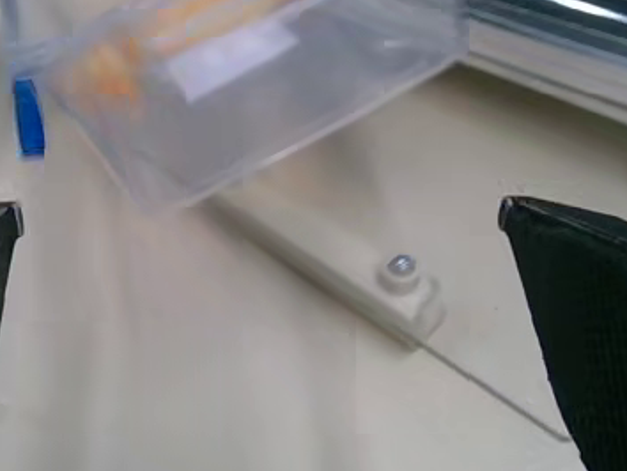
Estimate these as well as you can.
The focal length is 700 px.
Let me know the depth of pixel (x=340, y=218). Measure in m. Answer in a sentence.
The camera is 0.294 m from pixel (x=340, y=218).

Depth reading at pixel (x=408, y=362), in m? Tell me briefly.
0.249 m or so.

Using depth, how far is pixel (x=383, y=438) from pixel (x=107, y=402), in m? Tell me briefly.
Around 0.100 m, point to point.

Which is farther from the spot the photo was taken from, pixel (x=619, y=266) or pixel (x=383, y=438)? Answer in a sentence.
Pixel (x=383, y=438) is the more distant one.

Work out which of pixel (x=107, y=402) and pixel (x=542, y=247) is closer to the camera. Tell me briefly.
Pixel (x=542, y=247), I think.

